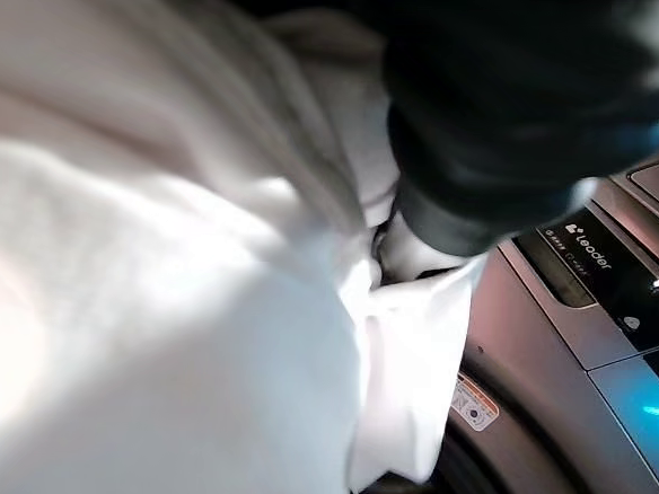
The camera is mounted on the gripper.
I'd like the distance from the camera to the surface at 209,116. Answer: 9.0 centimetres.
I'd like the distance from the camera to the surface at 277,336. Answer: 9.5 centimetres.
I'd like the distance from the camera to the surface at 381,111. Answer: 9.3 centimetres.
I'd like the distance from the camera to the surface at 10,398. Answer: 7.0 centimetres.
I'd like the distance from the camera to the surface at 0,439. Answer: 6.8 centimetres.
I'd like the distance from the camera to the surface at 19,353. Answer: 7.3 centimetres.
